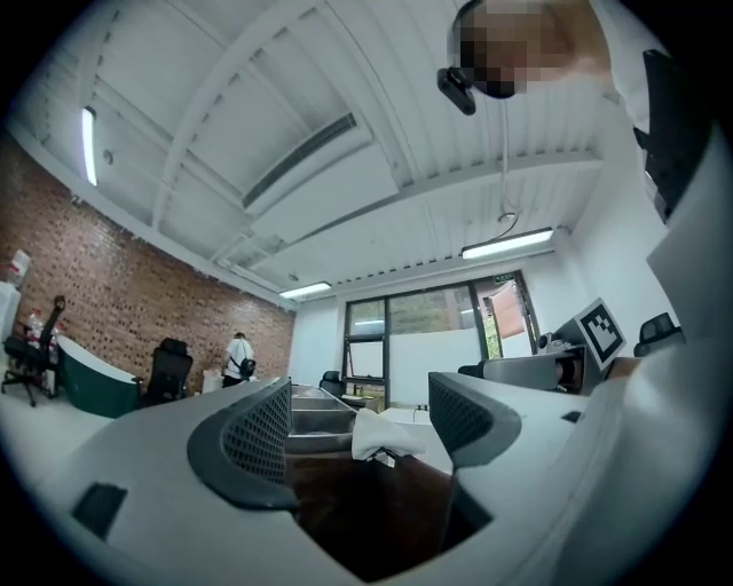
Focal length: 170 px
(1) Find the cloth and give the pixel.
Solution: <385, 434>
